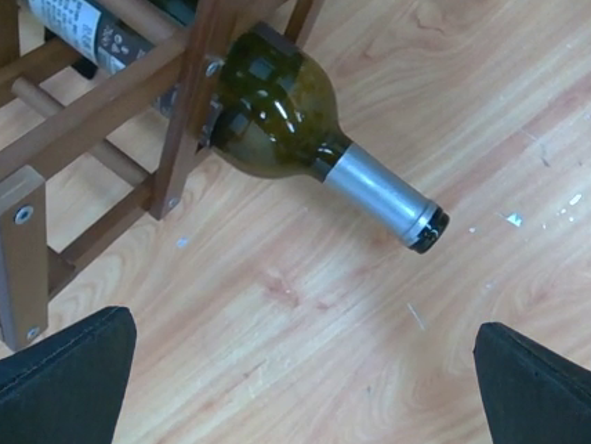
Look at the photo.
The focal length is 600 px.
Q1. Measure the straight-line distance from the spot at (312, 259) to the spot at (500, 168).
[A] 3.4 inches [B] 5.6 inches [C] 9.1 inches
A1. B

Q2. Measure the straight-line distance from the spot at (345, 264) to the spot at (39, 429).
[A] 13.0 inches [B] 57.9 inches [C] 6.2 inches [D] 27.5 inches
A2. A

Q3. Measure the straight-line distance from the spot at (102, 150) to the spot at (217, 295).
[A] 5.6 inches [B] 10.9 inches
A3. A

